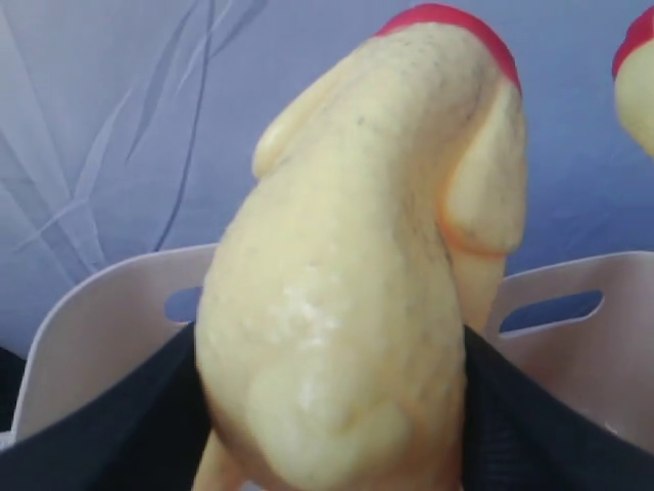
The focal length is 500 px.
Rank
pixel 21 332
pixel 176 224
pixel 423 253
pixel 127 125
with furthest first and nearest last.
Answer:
pixel 21 332
pixel 176 224
pixel 127 125
pixel 423 253

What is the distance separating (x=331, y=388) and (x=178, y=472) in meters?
0.04

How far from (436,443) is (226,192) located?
0.36 m

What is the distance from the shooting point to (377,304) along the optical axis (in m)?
0.08

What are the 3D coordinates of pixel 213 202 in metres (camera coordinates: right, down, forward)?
(-0.096, -0.018, 0.426)

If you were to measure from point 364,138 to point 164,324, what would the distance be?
0.686 ft

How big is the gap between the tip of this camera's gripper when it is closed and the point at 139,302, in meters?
0.16

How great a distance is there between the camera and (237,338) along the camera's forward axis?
82 millimetres

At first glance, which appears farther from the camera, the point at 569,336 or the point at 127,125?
the point at 127,125

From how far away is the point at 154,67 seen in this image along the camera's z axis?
34.2 cm

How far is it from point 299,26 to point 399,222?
0.30 metres

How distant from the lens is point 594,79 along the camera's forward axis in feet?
1.46

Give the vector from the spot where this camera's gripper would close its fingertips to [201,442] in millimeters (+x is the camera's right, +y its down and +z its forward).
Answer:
(-28, 15, -12)

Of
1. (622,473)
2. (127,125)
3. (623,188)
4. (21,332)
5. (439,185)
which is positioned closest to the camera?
(622,473)

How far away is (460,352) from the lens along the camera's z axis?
0.10m

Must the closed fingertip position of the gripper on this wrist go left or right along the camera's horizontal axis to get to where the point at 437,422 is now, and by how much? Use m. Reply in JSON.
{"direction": "right", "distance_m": 0.017}

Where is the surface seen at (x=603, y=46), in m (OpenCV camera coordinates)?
(0.232, -0.147, 0.425)

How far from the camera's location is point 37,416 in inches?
7.44

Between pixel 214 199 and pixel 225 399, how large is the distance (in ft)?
1.15

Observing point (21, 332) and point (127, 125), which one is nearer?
point (127, 125)

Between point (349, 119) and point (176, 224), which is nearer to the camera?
point (349, 119)

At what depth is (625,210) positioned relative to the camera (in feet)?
1.86

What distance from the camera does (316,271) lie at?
0.08 m

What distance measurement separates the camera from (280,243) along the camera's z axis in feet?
0.27

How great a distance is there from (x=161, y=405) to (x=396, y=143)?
0.06 m

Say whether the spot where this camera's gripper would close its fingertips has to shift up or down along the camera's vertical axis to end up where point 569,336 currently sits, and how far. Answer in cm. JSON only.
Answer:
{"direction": "down", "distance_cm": 4.0}

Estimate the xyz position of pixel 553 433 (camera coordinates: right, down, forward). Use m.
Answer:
(0.033, 0.030, 0.073)
